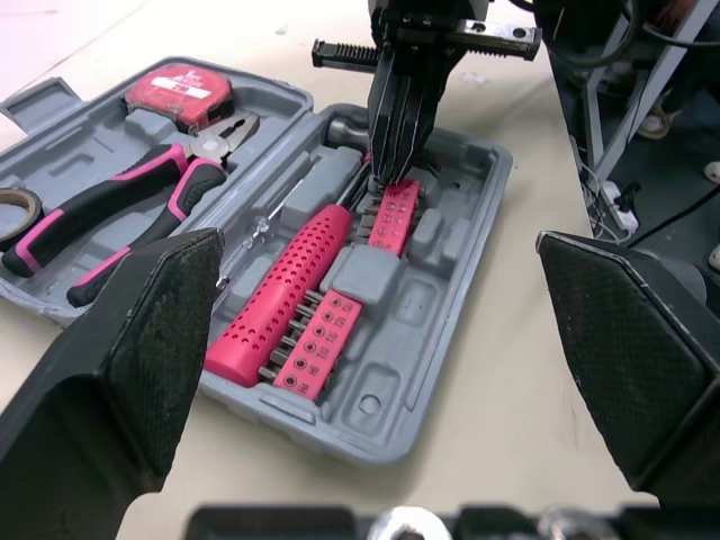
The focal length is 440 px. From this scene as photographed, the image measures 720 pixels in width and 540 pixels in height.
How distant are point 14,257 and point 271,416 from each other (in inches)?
5.64

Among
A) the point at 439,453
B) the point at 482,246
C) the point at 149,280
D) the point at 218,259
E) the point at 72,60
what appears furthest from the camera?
the point at 72,60

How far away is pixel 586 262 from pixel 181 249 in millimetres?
73

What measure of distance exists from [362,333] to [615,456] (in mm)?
114

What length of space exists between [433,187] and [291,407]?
140mm

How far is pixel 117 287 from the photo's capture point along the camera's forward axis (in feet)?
0.21

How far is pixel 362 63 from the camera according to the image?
243 millimetres

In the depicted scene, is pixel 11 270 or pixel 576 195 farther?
pixel 576 195

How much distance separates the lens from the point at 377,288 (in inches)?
7.24

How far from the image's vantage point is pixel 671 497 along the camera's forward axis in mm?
62

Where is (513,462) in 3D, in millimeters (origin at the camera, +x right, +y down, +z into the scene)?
(52, 65, 148)

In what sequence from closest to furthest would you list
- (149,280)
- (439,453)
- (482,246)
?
(149,280), (439,453), (482,246)

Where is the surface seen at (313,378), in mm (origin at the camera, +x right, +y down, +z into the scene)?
(-17, 38, 154)

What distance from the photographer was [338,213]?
0.21 m

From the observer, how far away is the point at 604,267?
74 millimetres

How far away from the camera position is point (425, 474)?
145 millimetres

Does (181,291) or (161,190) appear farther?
(161,190)

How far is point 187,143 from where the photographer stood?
0.846 ft

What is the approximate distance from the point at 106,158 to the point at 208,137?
6.2 cm

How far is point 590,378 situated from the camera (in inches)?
3.09

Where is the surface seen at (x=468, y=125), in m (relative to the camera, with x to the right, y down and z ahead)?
(0.076, -0.102, 0.311)

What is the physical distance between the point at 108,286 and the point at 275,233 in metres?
0.15

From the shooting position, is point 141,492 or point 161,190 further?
point 161,190
